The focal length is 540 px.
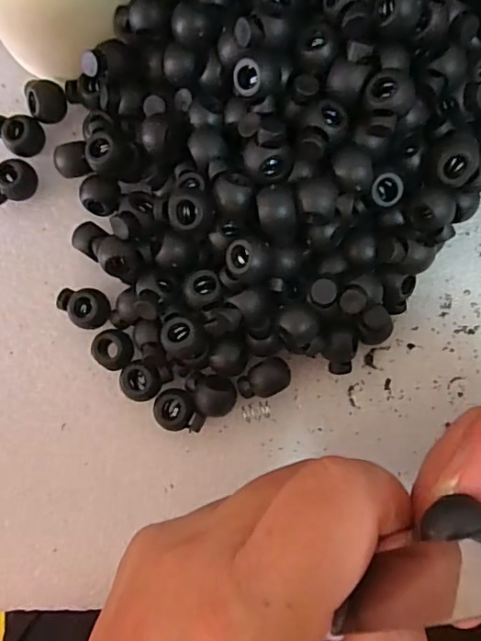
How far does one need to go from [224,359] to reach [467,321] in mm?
94

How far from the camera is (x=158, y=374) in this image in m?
0.204

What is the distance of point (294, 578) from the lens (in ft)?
0.360

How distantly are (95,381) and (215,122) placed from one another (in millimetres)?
108

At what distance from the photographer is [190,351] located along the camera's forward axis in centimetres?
19.3

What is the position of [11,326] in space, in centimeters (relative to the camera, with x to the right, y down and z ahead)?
(-9.3, 0.3, 22.1)

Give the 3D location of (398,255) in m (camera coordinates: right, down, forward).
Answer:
(0.054, -0.022, 0.183)

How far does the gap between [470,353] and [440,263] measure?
0.120ft

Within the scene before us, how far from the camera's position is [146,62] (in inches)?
8.30

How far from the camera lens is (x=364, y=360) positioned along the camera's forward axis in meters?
0.207

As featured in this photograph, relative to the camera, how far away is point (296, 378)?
0.680ft

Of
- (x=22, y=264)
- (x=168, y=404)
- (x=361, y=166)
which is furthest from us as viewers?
(x=22, y=264)

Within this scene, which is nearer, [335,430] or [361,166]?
[361,166]

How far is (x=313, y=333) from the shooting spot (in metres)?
0.187

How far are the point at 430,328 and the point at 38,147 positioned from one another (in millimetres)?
172

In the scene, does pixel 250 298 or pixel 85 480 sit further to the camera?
pixel 85 480

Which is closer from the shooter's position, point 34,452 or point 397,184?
point 397,184

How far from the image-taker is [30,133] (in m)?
0.220

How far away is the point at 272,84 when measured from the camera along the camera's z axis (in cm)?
18.3

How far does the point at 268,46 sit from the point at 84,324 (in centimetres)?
11.8

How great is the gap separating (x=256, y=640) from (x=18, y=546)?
14.2 cm

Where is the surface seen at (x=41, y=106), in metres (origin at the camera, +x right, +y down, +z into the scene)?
(-0.077, -0.082, 0.215)

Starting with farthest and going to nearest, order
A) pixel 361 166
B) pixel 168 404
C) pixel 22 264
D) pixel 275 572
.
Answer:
pixel 22 264
pixel 168 404
pixel 361 166
pixel 275 572
